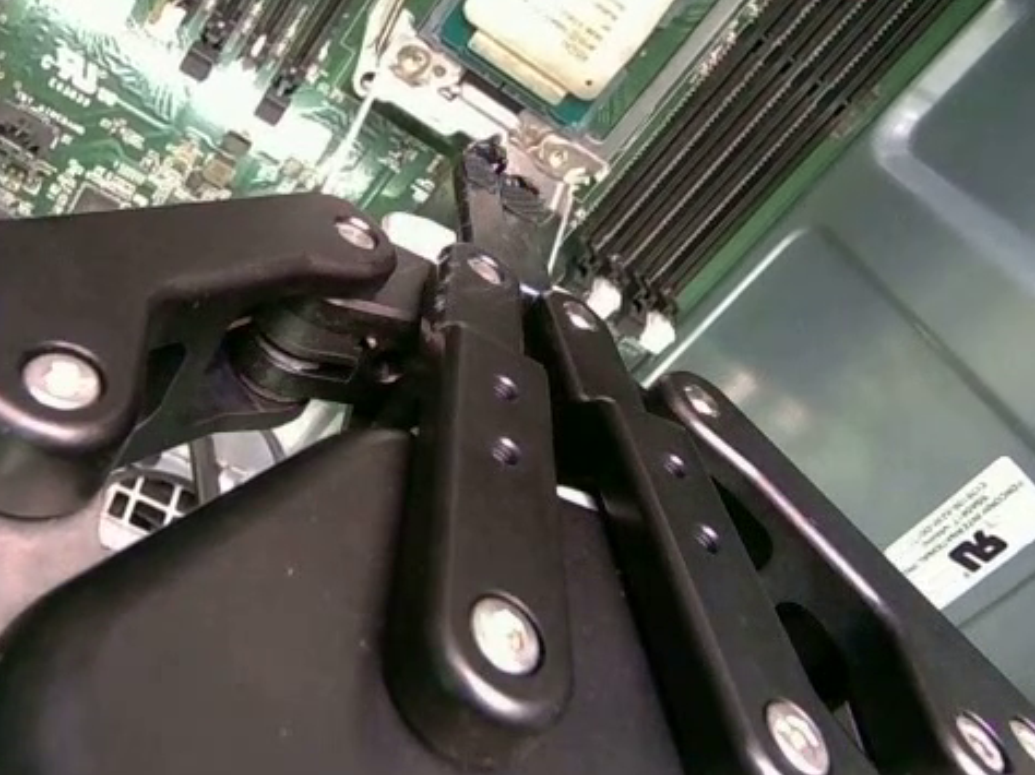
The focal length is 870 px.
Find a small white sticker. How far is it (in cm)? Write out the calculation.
Position in the image: (998, 514)
Edge pixels: (947, 500), (999, 564)
Apparent size = √((999 - 947)² + (564 - 500)²) = 82 px
True size ≈ 1.4 cm
Distance = focal length × true size / apparent size = 870 × 1.4 / 82 = 14.9 cm
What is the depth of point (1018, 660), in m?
0.139
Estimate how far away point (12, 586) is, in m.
0.064
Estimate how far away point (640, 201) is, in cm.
24.4
